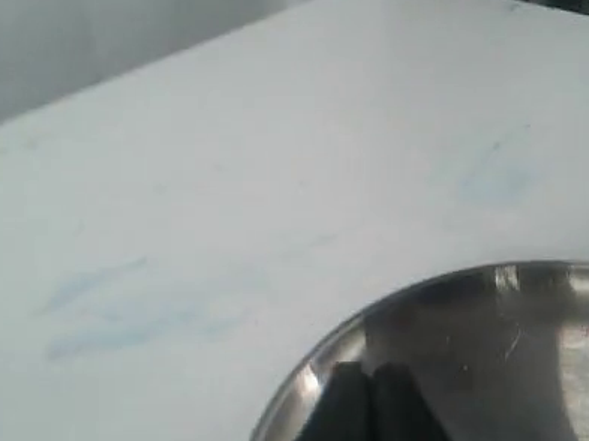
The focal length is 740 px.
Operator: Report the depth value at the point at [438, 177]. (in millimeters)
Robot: About 413 millimeters
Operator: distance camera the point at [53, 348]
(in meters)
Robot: About 0.311 meters
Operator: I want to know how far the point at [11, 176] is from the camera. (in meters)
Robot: About 0.422 meters
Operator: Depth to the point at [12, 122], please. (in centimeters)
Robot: About 47.5 centimeters
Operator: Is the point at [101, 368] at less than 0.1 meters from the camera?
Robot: No
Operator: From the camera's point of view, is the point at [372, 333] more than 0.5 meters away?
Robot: No
